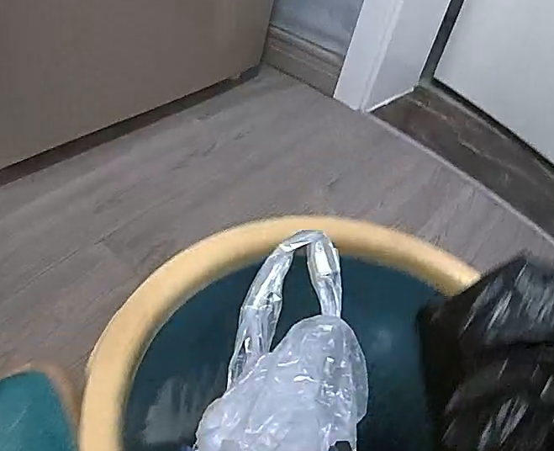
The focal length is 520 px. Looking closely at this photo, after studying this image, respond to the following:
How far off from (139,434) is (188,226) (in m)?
0.47

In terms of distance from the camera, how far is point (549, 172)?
1.05 metres

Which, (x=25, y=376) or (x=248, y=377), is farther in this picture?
(x=25, y=376)

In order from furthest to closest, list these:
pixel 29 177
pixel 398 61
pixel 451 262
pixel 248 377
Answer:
1. pixel 398 61
2. pixel 29 177
3. pixel 451 262
4. pixel 248 377

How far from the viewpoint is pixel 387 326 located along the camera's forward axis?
1.070 feet

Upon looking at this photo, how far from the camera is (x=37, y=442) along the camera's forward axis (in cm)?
19.7

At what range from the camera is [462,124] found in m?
1.09

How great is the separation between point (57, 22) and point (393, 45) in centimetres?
60.1

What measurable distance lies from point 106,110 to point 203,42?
7.96 inches

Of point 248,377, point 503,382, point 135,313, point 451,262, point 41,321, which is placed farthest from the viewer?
point 41,321

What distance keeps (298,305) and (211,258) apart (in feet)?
0.22

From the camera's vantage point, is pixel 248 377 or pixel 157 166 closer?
pixel 248 377

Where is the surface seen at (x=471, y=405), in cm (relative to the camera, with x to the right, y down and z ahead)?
(7.5, 6.5, 17.8)

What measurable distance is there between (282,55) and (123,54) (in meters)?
0.43

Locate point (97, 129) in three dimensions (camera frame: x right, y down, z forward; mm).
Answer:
(-263, -151, 735)

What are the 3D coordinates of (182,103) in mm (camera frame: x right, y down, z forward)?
(-162, -220, 887)

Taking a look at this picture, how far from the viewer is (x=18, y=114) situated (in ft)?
1.98

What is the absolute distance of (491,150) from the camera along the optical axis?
3.398ft

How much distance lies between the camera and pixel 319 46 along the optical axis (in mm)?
990

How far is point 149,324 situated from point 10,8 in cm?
48.4

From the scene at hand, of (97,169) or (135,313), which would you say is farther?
(97,169)

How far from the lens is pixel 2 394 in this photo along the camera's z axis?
21.6 centimetres

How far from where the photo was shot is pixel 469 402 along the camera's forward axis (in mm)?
179
